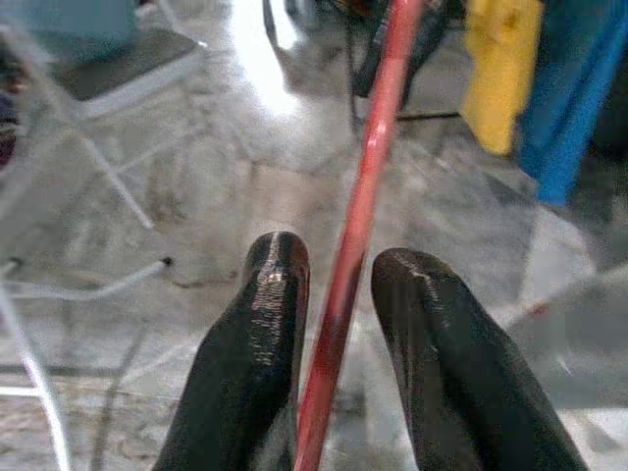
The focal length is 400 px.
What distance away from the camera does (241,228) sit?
1147 mm

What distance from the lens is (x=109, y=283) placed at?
1.071 m

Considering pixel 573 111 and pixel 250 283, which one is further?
pixel 573 111

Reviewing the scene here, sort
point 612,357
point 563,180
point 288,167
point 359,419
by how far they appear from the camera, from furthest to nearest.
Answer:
point 288,167 > point 563,180 > point 359,419 > point 612,357

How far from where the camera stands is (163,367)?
2.974ft

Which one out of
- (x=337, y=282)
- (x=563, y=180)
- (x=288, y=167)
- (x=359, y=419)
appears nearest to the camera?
(x=337, y=282)

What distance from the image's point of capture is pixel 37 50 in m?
1.012

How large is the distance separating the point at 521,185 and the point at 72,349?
1.248 metres

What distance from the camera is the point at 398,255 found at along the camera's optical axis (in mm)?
94

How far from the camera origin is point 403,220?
43.14 inches

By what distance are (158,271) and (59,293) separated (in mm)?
255

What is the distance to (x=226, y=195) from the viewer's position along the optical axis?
1.243 meters

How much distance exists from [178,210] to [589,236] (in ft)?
3.703

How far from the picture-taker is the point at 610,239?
982mm

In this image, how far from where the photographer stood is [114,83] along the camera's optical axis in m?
0.970

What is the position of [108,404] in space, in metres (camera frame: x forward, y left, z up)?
(0.868, 0.456, -0.369)

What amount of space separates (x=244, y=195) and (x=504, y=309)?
0.781 meters

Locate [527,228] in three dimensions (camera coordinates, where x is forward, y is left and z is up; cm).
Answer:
(103.7, -54.2, 1.8)

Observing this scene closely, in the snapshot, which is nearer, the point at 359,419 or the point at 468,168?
the point at 359,419

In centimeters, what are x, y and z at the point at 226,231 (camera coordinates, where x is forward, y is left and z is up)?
(114.6, 26.3, 1.1)

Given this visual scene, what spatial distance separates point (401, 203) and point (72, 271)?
0.944m

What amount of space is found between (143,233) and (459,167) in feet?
3.150

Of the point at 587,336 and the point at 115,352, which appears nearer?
the point at 587,336
